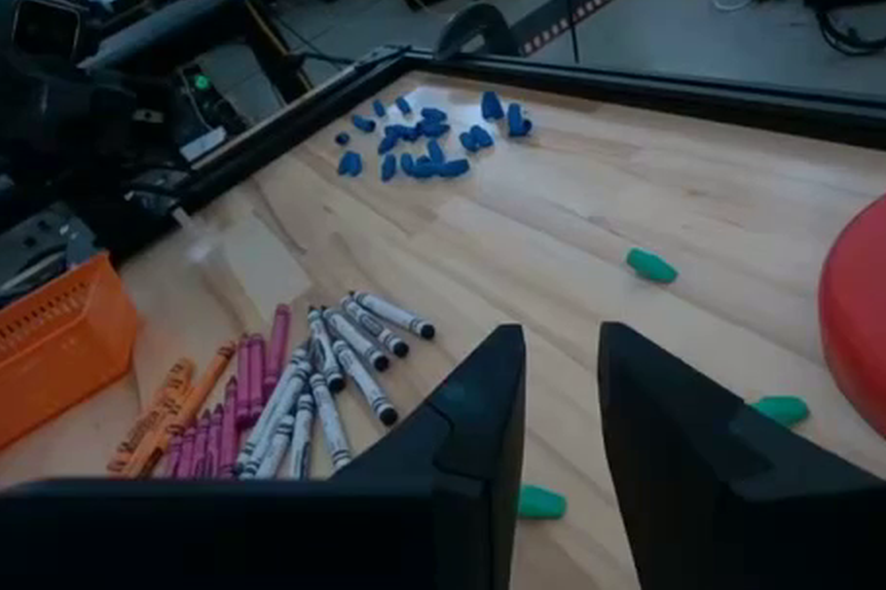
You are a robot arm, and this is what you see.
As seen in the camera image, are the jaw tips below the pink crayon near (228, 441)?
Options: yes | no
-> no
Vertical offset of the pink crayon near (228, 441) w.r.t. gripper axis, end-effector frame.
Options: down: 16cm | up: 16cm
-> down: 16cm
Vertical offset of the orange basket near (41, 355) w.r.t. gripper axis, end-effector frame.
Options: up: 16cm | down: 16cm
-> down: 16cm
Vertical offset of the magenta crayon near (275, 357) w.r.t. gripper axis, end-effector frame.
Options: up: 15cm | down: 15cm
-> down: 15cm
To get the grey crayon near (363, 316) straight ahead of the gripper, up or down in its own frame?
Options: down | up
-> down
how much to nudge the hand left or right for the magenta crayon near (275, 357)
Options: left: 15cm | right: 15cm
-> left: 15cm
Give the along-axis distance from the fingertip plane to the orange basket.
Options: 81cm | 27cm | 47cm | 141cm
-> 27cm
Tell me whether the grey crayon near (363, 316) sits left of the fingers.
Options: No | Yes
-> Yes
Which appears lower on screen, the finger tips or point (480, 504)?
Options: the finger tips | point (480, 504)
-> point (480, 504)
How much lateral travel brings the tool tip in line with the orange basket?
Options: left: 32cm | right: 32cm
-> left: 32cm
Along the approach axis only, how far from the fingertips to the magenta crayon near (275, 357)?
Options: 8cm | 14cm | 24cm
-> 24cm
